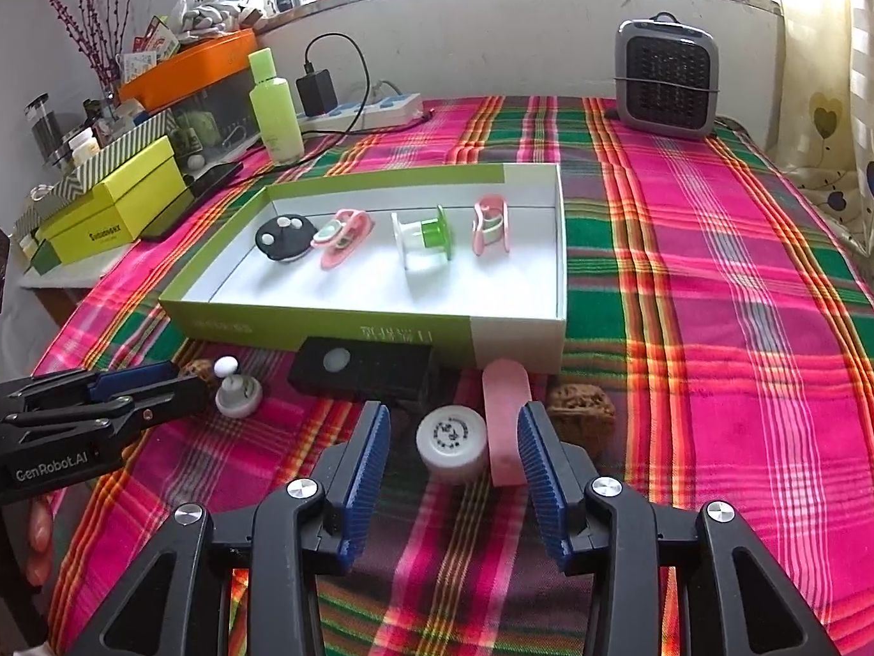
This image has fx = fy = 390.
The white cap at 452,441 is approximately 0.026 metres in width.
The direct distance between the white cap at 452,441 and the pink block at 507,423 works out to 0.021 metres.
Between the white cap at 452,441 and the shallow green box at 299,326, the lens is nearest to the white cap.
